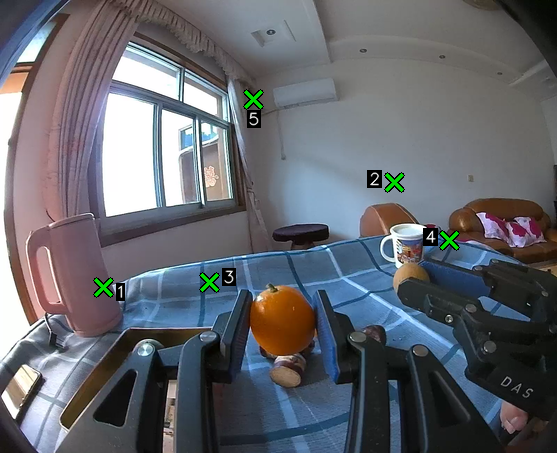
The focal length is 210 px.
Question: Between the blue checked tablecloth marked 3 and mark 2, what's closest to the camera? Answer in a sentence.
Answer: It looks like the blue checked tablecloth marked 3 is nearer.

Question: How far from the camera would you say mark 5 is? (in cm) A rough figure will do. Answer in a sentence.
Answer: The depth is 249 centimeters.

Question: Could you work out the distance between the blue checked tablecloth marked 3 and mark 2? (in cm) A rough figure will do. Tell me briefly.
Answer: Straight line: 250 centimeters.

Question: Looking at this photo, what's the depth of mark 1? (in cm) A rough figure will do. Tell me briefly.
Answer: 31 centimeters from the camera.

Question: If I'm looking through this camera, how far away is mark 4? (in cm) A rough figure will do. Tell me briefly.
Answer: 44 centimeters from the camera.

